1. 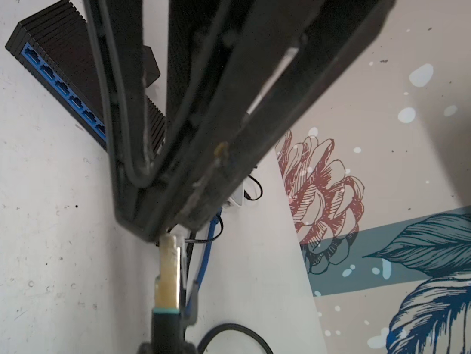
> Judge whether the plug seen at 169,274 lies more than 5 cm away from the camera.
Yep.
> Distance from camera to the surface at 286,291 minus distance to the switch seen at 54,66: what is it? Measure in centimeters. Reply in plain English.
Measured from the camera, the surface at 286,291 sits behind the switch seen at 54,66 by 24.5 cm.
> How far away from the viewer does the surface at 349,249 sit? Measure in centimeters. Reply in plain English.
Along the camera's viewing axis, the surface at 349,249 is 55.2 cm out.
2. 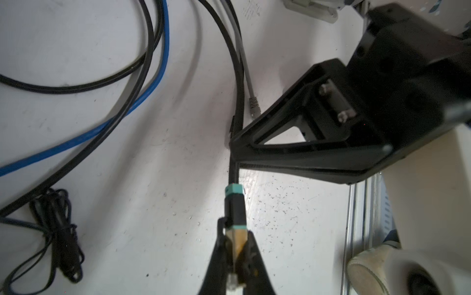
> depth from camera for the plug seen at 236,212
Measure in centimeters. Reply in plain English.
The plug seen at 236,212 lies at roughly 8.5 cm from the camera.
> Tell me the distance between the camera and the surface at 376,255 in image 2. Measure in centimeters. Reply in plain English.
Measured from the camera, the surface at 376,255 in image 2 is 24.8 cm away.
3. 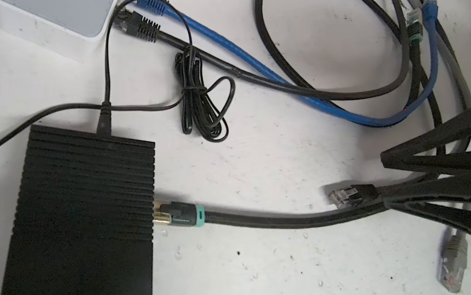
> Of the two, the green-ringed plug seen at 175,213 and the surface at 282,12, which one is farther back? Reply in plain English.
Of the green-ringed plug seen at 175,213 and the surface at 282,12, the one with the larger depth is the surface at 282,12.
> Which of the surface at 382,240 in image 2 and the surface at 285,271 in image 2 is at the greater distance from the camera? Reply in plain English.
Between the surface at 382,240 in image 2 and the surface at 285,271 in image 2, the one lying at greater depth is the surface at 382,240 in image 2.
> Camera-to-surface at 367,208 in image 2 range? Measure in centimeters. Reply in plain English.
The z-distance from the camera to the surface at 367,208 in image 2 is 31.4 cm.
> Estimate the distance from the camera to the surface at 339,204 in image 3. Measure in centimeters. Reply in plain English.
The surface at 339,204 in image 3 is at a depth of 26.1 cm.
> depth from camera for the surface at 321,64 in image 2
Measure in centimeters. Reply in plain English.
The surface at 321,64 in image 2 has a depth from the camera of 10.6 cm.
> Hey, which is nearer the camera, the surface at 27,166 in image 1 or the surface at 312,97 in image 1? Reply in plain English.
Looking at the surface at 27,166 in image 1 and the surface at 312,97 in image 1, the camera sits closer to the surface at 312,97 in image 1.
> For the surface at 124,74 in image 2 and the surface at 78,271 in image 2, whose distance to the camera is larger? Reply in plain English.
Between the surface at 78,271 in image 2 and the surface at 124,74 in image 2, the one that lies farther from the camera is the surface at 124,74 in image 2.
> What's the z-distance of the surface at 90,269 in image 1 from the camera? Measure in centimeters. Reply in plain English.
The camera's distance to the surface at 90,269 in image 1 comes out to 19.4 cm.
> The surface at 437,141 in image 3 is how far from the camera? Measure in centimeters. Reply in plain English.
The distance between the lens and the surface at 437,141 in image 3 is 24.5 cm.
